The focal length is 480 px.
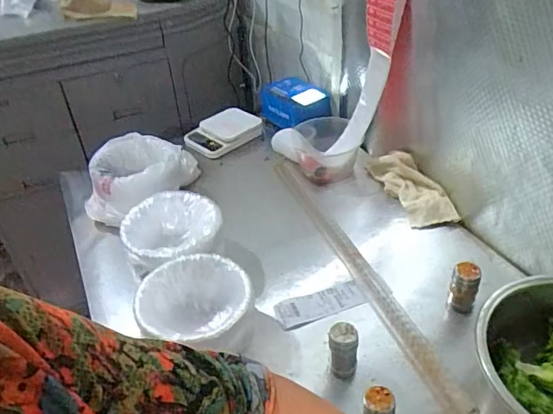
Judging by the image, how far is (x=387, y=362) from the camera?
74.2cm

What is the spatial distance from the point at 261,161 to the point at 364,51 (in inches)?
14.78

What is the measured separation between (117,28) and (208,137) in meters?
0.49

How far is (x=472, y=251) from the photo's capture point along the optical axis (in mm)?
922

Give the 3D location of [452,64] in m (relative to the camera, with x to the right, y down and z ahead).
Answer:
(0.334, -0.269, 0.912)

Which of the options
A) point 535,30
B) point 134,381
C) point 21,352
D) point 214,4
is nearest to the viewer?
point 21,352

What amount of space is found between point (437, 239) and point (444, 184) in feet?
0.39

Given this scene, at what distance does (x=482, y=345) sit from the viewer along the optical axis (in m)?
0.66

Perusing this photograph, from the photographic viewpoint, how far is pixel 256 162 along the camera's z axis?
1.26m

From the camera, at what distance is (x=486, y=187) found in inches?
34.69

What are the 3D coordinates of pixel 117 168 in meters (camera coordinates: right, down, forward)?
(-0.382, -0.093, 1.148)

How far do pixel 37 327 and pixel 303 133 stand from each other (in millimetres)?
1019

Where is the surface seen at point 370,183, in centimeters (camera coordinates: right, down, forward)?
(21.6, -5.5, 110.8)

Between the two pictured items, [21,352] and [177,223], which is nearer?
[21,352]

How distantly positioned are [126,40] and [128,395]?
4.576 ft

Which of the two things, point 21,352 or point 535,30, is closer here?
point 21,352

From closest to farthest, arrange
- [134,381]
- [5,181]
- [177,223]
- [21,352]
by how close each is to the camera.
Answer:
[21,352] → [134,381] → [177,223] → [5,181]

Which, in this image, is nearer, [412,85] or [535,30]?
[535,30]

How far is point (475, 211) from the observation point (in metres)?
0.93

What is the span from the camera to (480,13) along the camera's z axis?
78.9 cm

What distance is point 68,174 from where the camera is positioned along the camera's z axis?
4.259 ft

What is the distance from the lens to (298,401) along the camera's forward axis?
36.6 cm

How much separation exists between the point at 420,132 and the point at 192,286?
595 mm
